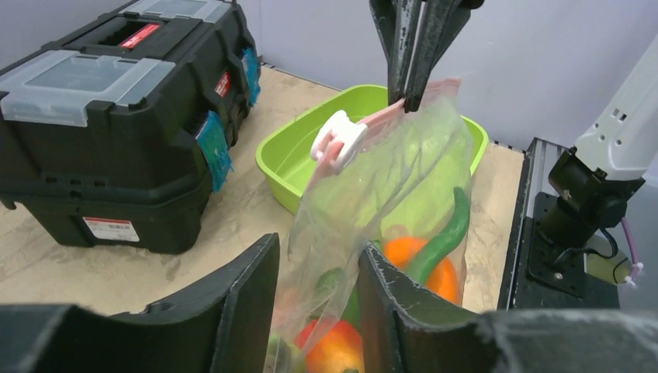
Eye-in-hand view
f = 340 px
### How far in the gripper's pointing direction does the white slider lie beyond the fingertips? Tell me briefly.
Approx. 1.0 centimetres.

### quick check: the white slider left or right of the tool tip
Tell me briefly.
Right, that's it.

